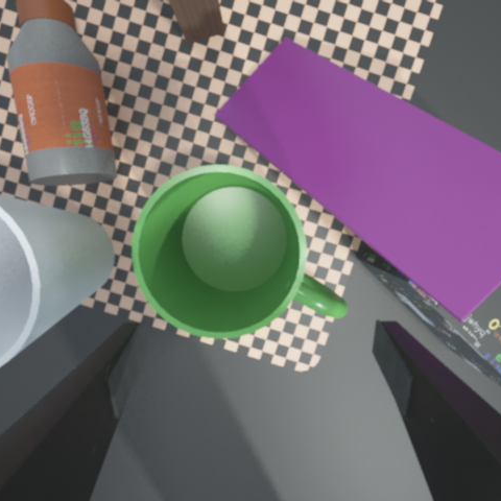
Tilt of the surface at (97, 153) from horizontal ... 61°
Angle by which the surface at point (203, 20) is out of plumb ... 0°
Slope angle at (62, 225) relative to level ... 83°
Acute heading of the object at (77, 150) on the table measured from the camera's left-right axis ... 83°
